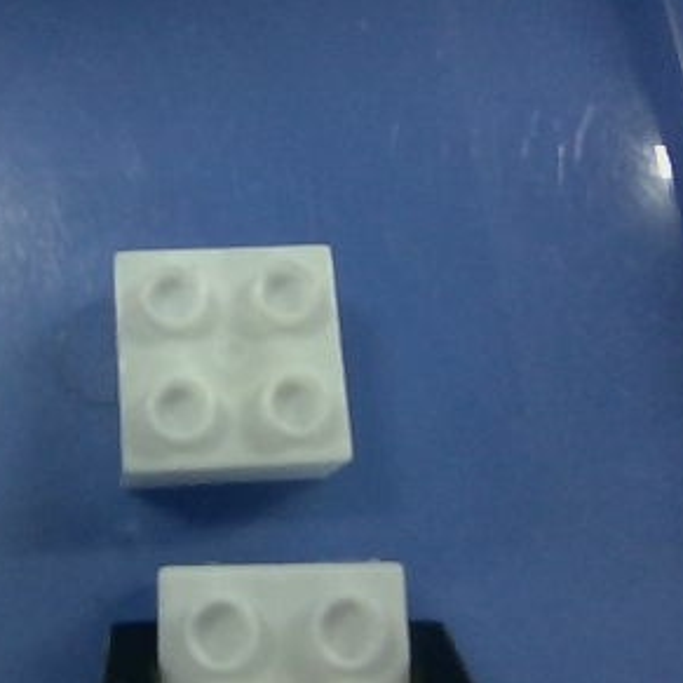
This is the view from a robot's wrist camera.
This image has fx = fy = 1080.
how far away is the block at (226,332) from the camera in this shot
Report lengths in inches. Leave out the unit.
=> 6.1
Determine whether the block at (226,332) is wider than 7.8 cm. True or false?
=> False
